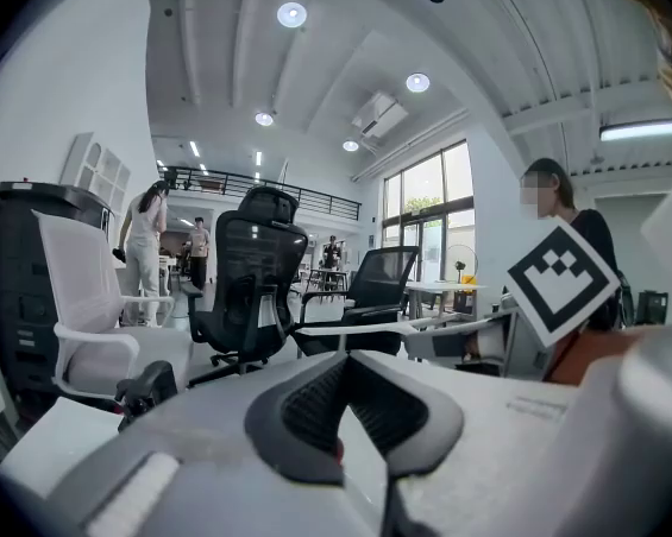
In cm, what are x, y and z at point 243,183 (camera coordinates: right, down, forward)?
(-290.3, -261.2, 485.8)

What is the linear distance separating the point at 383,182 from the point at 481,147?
10.229 ft

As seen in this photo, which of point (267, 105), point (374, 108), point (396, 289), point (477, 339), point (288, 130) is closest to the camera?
point (477, 339)

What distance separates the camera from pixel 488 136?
2.39 m

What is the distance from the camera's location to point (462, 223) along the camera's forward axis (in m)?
3.44

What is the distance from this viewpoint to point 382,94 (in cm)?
292.8

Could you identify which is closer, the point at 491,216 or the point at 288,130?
the point at 491,216

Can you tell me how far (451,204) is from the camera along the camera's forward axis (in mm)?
3578

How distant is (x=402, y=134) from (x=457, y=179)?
200.0 cm

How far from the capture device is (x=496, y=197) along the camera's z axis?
8.127ft

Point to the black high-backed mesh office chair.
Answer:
(250, 266)

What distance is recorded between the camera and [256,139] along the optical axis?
4463mm

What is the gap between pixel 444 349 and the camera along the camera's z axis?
0.14 m

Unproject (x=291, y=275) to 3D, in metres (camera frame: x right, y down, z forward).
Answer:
(-0.246, 0.038, 0.984)

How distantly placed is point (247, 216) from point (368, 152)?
6.18m

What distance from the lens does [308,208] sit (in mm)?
5627

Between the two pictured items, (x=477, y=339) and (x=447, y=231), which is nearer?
(x=477, y=339)

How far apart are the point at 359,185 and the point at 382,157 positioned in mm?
1581
